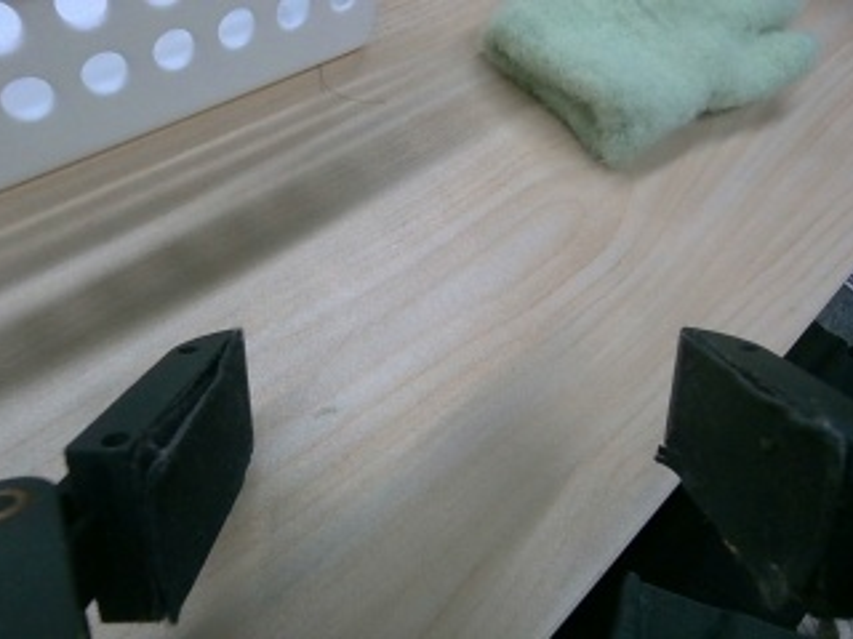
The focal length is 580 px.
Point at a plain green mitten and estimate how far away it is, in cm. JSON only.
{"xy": [651, 62], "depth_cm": 16.0}
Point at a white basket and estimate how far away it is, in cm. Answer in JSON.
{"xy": [51, 91], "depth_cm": 10.9}
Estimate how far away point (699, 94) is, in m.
0.159
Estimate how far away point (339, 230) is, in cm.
13.2
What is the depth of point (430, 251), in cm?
13.4
